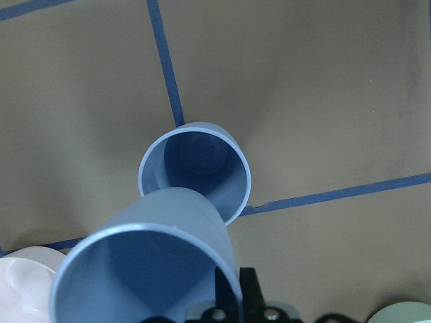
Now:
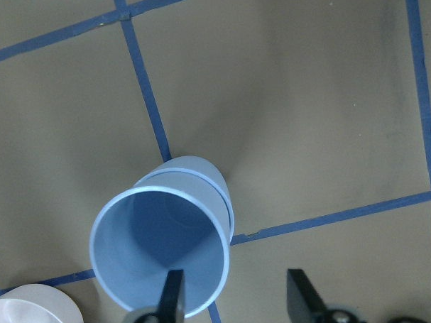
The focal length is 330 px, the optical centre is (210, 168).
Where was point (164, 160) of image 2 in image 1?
[176, 125]
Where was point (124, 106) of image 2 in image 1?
[141, 70]
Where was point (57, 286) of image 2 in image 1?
[61, 250]
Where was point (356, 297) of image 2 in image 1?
[357, 274]
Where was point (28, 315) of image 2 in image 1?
[31, 278]
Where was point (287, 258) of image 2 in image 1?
[292, 231]
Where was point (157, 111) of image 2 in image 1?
[174, 76]
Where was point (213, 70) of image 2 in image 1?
[232, 38]
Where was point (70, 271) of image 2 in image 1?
[76, 235]
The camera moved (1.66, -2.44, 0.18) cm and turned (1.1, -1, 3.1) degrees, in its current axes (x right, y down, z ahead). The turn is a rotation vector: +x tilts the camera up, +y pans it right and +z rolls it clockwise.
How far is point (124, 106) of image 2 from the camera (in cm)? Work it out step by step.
Same point in image 1: (141, 70)
Lens distortion: small
Without the rotation = (141, 70) rotated by (-1.1, 1, -3.1) degrees = (142, 81)
Parallax in y = 81 - 106 = -25 px
Pixels from centre = 81 - 168 = -87 px
Depth = (focal length * move down - pixels from centre * move ahead) / parallax = (330 * (-2.44) - (-87) * 0.18) / (-25) = (-805.2 - (-15.66)) / (-25) = -789.54 / (-25) = 31.6 cm
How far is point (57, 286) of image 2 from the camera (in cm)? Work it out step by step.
Same point in image 1: (61, 250)
Lens distortion: small
Without the rotation = (61, 250) rotated by (-1.1, 1, -3.1) degrees = (72, 264)
Parallax in y = 264 - 286 = -22 px
Pixels from centre = 264 - 168 = 96 px
Depth = (focal length * move down - pixels from centre * move ahead) / parallax = (330 * (-2.44) - 96 * 0.18) / (-22) = (-805.2 - 17.28) / (-22) = -822.48 / (-22) = 37.4 cm
